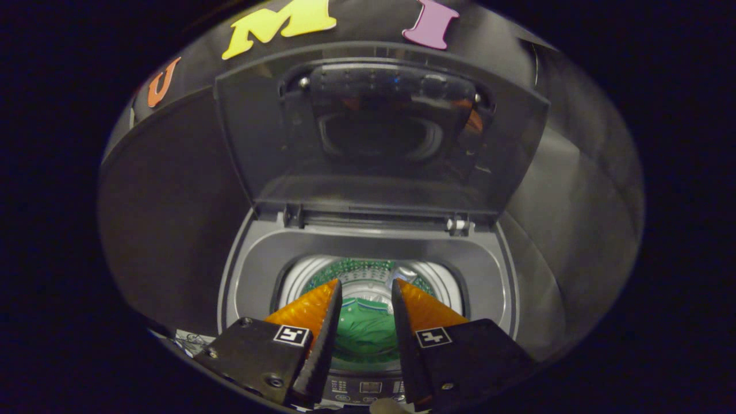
the surface at (260,307) range from camera: 18 cm
grey top-loading washing machine (x, y): (512,299)
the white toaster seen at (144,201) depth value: can't see any white toaster
